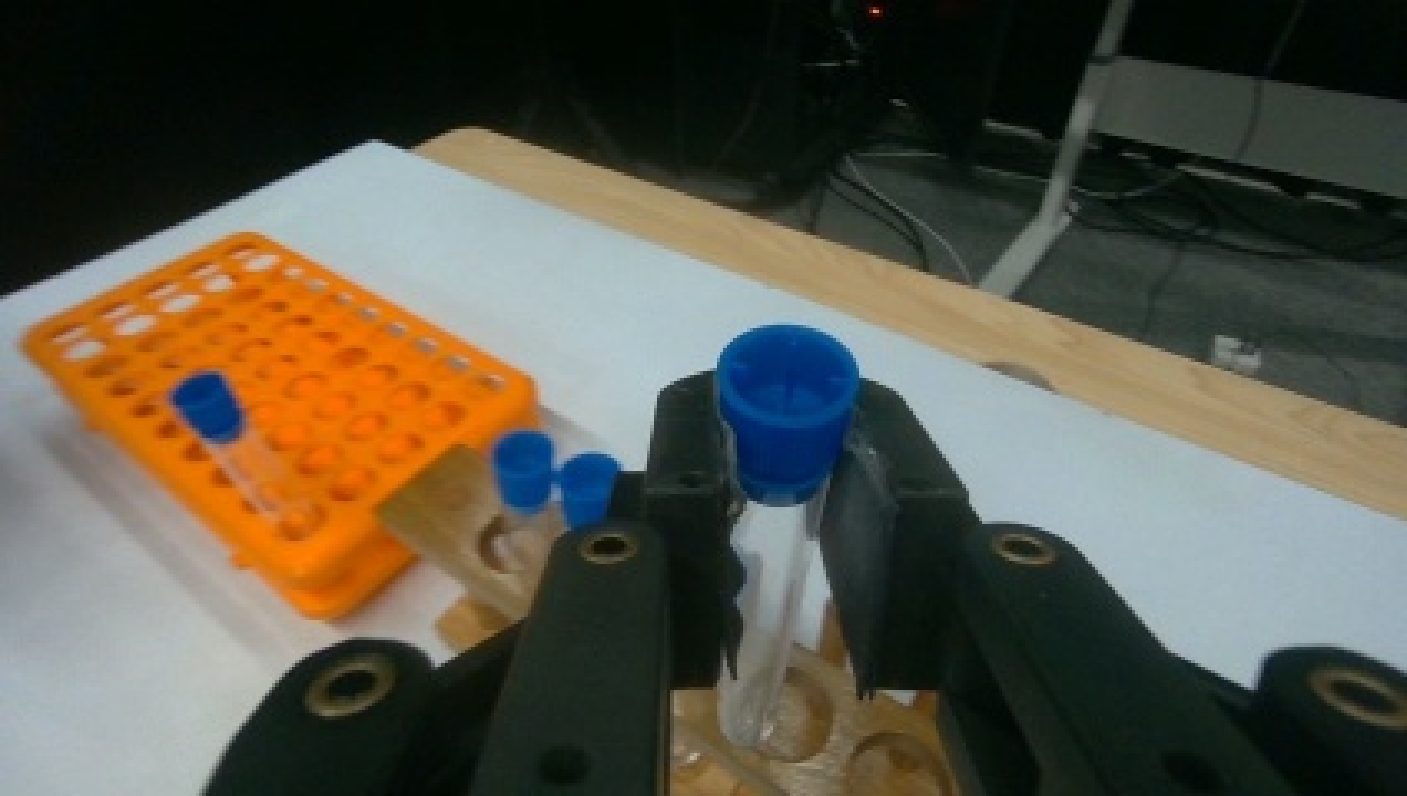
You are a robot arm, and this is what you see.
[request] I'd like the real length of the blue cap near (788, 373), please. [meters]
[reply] I'd put the blue cap near (788, 373) at 0.019 m.
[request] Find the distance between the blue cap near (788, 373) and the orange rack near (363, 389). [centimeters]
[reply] Just about 28.5 cm.
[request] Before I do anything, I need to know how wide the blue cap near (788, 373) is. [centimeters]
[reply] I'd say 1.3 cm.
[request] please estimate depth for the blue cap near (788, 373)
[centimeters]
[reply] It's about 7.8 cm away.
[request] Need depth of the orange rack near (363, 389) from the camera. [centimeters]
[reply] Its depth is about 31.5 cm.
